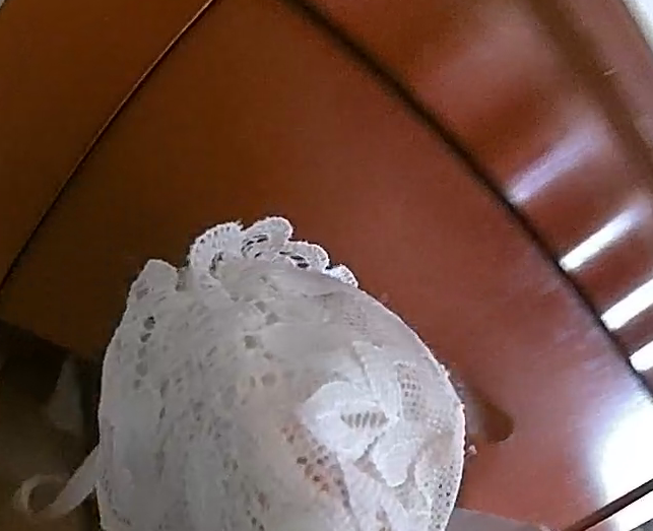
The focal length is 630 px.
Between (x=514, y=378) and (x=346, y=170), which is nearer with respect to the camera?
(x=346, y=170)

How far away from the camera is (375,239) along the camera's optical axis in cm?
21.1

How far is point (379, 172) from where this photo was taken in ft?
0.640

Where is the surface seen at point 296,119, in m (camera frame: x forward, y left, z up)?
(0.180, 0.008, 0.043)

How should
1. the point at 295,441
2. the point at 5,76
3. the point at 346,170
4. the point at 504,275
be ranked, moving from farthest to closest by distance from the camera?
the point at 504,275 → the point at 346,170 → the point at 5,76 → the point at 295,441

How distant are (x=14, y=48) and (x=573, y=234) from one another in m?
0.191

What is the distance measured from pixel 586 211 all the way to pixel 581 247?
0.017 meters

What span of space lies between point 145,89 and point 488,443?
0.230 m

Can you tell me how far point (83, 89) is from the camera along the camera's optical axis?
0.158 meters

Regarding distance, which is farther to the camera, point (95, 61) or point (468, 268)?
point (468, 268)

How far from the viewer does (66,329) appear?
0.688ft

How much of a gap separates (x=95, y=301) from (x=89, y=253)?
20 millimetres

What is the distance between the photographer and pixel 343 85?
176 millimetres

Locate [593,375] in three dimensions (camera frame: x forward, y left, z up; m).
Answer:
(0.275, -0.127, -0.046)

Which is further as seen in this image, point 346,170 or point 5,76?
point 346,170

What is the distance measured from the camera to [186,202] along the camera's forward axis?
0.189 meters

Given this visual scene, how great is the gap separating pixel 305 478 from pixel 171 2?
0.125m

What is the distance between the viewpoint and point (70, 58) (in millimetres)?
152

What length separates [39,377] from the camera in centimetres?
25.0

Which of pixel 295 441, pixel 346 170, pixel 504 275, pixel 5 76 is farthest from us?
pixel 504 275

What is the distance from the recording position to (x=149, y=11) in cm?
15.0

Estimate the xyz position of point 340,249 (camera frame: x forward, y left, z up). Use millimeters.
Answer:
(210, -5, 6)

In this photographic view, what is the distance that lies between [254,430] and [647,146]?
167 mm
